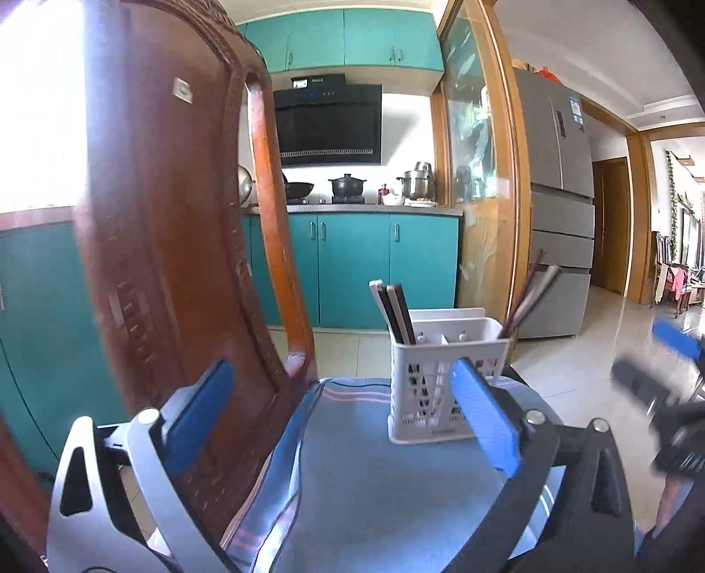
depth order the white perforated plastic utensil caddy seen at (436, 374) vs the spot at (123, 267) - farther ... white perforated plastic utensil caddy seen at (436, 374)
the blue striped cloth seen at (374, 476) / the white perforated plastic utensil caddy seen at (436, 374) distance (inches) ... 5.4
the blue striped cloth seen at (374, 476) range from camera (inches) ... 9.8
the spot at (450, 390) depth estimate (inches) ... 10.3
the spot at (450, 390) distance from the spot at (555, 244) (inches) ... 61.0
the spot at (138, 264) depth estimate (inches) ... 5.0
